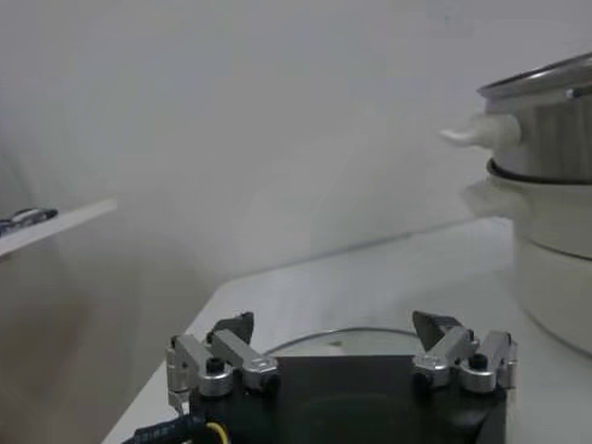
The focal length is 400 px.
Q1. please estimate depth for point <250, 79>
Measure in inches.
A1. Depth: 26.3 inches.

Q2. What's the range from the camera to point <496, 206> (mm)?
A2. The depth is 322 millimetres.

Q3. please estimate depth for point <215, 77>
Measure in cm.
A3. 67.5 centimetres or so.

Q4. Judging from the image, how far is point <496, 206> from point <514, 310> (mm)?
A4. Around 135 millimetres, point to point.

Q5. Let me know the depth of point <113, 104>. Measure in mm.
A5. About 713 millimetres from the camera.

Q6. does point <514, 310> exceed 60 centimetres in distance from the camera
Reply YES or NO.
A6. NO

